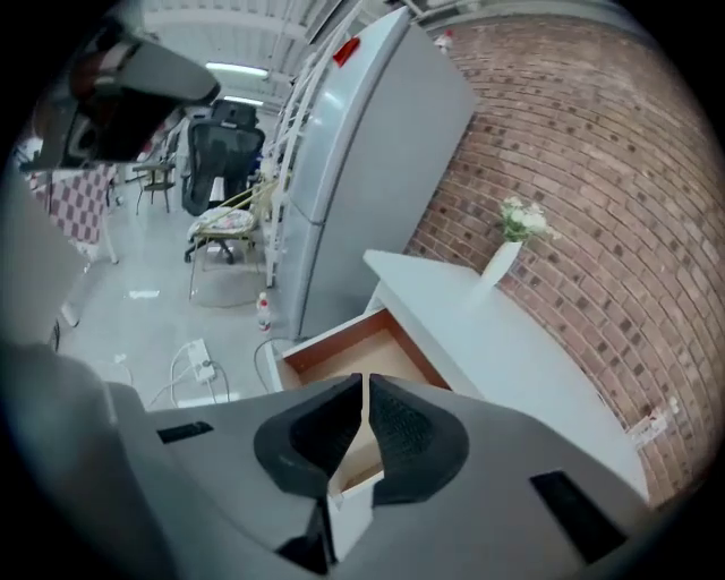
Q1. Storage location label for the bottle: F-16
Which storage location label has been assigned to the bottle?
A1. Location F-16

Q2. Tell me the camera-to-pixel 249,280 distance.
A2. Roughly 1.171 meters

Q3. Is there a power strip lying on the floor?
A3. Yes, a white power strip with cables is lying on the floor.

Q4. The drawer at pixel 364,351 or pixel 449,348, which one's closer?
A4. Pixel 449,348

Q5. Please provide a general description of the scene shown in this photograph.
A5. The photograph shows an indoor space with a brick-patterned wall, a tall refrigerator and a white cabinet with flowers on top. A gripper is visible in the foreground, close to the furniture. Chairs and various other items stand on the pale floor in the background.

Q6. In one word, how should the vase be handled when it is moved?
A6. Gently

